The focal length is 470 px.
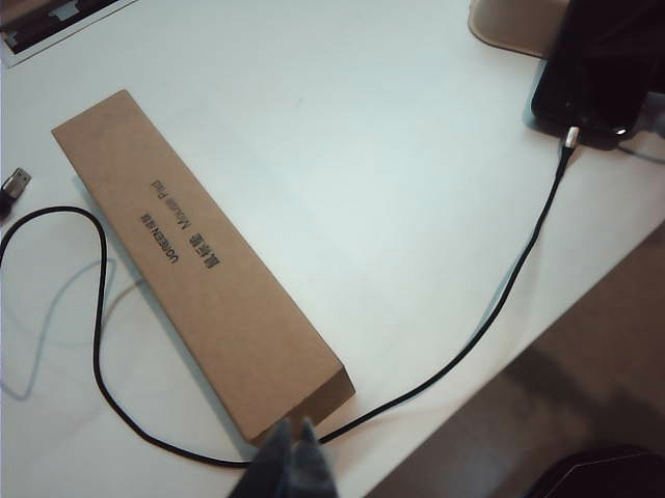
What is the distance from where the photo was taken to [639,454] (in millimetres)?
876

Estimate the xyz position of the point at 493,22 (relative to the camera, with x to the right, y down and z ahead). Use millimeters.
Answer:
(144, -218, 452)

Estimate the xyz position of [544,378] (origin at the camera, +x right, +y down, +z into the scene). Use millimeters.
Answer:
(450, 283, 1048)

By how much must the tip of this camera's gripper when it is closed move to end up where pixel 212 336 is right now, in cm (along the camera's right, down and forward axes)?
(-6.7, 1.3, 18.4)

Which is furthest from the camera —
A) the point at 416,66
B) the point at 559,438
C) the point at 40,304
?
the point at 559,438

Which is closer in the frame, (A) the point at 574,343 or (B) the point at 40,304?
(B) the point at 40,304

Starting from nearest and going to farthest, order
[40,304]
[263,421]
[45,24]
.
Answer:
[263,421]
[40,304]
[45,24]

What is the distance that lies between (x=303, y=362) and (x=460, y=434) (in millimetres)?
861

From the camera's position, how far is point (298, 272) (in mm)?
368

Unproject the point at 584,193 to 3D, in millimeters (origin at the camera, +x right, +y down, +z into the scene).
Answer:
(194, -45, 378)

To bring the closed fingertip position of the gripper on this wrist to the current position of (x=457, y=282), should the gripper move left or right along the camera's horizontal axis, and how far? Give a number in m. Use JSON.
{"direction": "right", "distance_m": 0.096}

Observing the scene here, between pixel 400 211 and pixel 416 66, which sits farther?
pixel 416 66

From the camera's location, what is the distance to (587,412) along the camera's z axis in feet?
3.28

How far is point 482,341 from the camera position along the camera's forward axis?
1.086ft

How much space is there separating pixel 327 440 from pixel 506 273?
6.91 inches

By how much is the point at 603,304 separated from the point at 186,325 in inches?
43.09

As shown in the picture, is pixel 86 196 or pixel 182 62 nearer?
pixel 86 196

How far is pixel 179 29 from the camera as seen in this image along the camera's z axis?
51.3cm

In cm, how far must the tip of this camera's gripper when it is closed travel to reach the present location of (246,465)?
23.9

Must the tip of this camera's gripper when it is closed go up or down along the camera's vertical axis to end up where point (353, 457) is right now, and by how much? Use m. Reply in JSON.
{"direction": "down", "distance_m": 0.095}

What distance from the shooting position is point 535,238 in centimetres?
36.1

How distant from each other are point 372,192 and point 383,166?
0.094 ft

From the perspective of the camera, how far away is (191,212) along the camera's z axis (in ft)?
1.05

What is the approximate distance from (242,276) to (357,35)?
1.028 feet

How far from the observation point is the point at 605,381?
102.7 cm

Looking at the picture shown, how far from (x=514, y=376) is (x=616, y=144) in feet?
2.54

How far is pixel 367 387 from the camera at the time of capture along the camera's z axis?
0.32 meters
